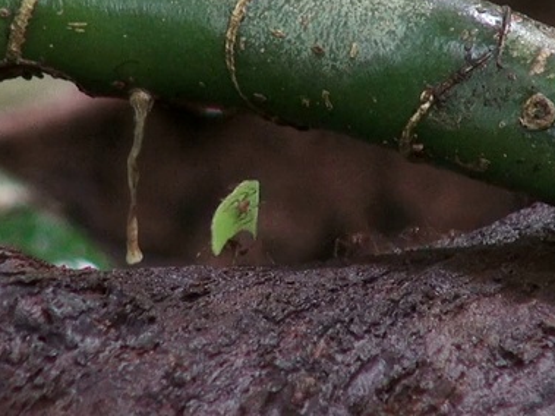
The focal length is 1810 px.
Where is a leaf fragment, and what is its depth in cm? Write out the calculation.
Pixel: (235, 214)
Edges: (213, 251), (256, 180)
Size in pixels = √((256 − 213)² + (251 − 180)²) = 83 px
Real size ≈ 1.4 cm
Distance from the camera = focal length × real size ÷ size in pixels = 1810 × 1.4 ÷ 83 = 30.5 cm
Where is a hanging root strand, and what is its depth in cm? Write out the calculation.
Pixel: (132, 170)
Edges: (131, 264), (139, 90)
Size in pixels = √((139 − 131)² + (264 − 90)²) = 174 px
Real size ≈ 2.9 cm
Distance from the camera = focal length × real size ÷ size in pixels = 1810 × 2.9 ÷ 174 = 30.2 cm
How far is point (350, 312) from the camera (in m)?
0.282
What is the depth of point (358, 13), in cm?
29.1
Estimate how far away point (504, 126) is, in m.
0.284
